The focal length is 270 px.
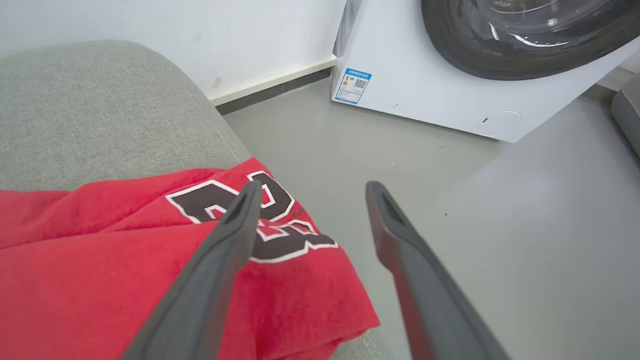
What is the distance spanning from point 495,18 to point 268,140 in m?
0.564

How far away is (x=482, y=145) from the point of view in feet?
2.819

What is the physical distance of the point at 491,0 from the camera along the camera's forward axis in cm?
49.2

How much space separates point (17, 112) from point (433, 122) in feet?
3.037

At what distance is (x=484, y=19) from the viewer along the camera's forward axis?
50.5 cm

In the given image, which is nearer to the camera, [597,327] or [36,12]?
[36,12]

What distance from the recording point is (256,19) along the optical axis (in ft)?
1.715

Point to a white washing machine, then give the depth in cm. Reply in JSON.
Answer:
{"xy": [425, 90], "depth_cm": 76.1}

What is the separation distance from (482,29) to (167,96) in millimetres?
587

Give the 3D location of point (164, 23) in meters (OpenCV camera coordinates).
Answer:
(-0.261, -0.263, 0.420)

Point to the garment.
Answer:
[101,268]

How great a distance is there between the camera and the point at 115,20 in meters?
0.371

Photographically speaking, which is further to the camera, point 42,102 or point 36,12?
point 36,12

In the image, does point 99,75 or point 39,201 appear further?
point 99,75

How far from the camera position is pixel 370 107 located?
0.826m

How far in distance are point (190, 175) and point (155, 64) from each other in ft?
0.553

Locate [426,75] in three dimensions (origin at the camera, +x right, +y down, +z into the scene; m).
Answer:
(0.288, -0.284, 0.714)

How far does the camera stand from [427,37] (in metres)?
0.611

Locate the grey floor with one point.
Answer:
(532,209)

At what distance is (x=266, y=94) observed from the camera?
0.750 metres
